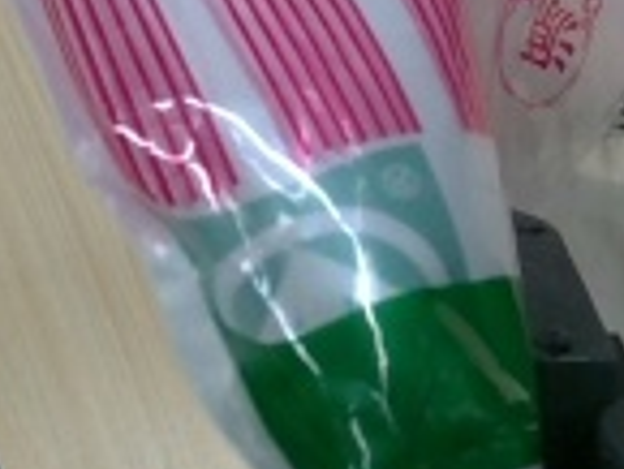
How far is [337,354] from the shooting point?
6.2 cm

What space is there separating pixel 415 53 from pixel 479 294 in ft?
0.06

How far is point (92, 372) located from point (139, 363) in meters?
0.02

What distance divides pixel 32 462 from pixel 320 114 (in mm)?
236

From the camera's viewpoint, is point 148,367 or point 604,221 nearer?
point 604,221

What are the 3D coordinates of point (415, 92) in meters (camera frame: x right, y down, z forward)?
(0.007, -0.010, 0.064)

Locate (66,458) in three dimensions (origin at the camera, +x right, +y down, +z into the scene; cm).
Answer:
(-6.8, 6.3, 26.9)

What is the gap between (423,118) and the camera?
64 millimetres

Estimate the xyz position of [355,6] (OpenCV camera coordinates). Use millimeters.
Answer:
(3, -16, 64)

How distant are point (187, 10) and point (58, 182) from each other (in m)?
0.26

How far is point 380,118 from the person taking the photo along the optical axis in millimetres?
63

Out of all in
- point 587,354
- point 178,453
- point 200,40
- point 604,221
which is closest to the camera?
point 200,40

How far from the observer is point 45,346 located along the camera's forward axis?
0.943ft

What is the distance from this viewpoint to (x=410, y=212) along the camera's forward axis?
6.3 centimetres

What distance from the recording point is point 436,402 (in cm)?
6.3

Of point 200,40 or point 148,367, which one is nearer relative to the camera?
point 200,40

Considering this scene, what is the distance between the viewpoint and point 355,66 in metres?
0.06

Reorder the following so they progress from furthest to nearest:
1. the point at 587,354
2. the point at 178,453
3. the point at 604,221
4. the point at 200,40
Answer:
1. the point at 178,453
2. the point at 604,221
3. the point at 587,354
4. the point at 200,40

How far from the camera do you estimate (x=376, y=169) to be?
63mm

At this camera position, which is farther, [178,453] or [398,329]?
[178,453]

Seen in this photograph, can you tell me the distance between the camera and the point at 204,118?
0.203 feet
